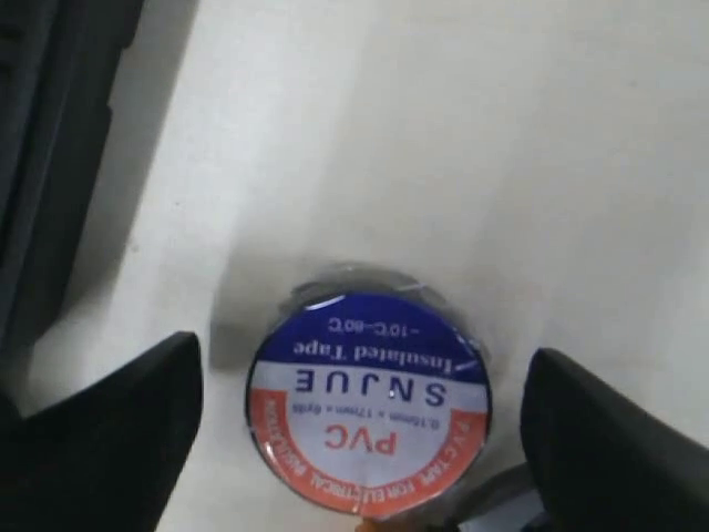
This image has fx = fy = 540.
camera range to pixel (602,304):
12.6cm
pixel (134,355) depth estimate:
13.4cm
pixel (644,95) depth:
11.8cm
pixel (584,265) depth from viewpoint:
12.5cm
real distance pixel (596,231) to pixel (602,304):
1.7cm
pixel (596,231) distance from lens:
12.3cm
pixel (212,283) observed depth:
13.0cm
